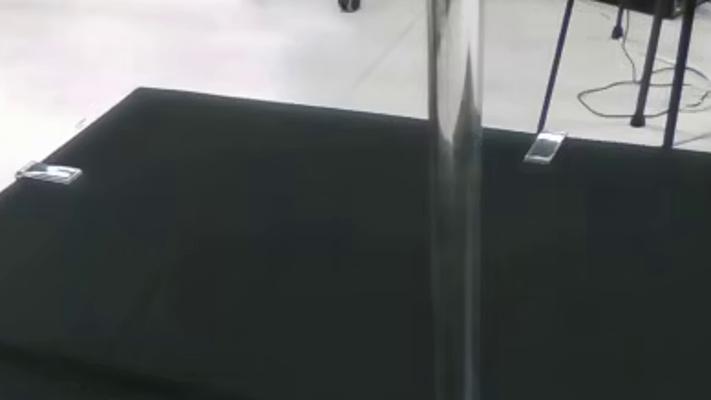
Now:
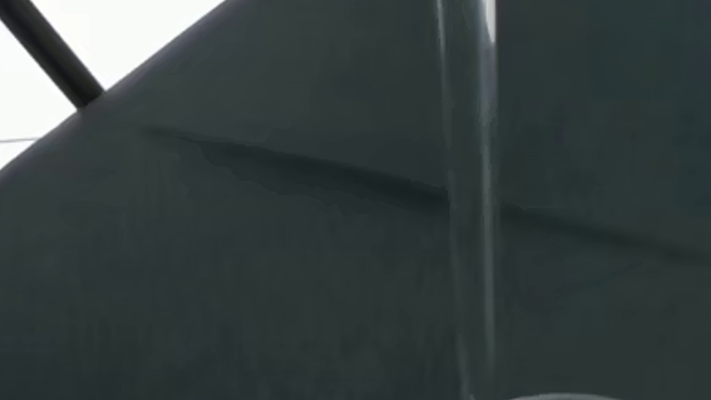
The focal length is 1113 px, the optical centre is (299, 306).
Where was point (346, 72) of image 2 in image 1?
[83, 273]
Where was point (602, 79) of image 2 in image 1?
[287, 279]
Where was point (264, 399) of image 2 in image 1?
out of view
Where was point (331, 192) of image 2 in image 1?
[64, 381]
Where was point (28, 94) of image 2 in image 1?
out of view
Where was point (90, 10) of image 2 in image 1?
out of view
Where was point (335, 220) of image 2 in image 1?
out of view
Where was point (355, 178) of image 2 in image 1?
[84, 367]
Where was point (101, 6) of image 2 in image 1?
out of view
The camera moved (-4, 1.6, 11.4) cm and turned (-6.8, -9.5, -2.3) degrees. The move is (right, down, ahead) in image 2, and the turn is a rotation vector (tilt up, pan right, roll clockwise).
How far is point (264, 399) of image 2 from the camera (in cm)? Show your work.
In image 1: out of view, so can't triangulate
Estimated depth ≈ 41.1 cm
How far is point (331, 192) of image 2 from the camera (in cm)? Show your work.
In image 1: (64, 381)
Lens distortion: small
Without the rotation = (64, 381) rotated by (6.8, 9.5, 2.3) degrees = (252, 243)
Disparity in x = 252 - 331 = -79 px
Pixels from centre = 252 - 299 = -47 px
Depth = (focal length × move right - pixels from centre × move ahead) / disparity = (1113 × (-4) - (-47) × 11.4) / (-79) = (-4452 - (-535.8)) / (-79) = -3916.2 / (-79) = 49.6 cm
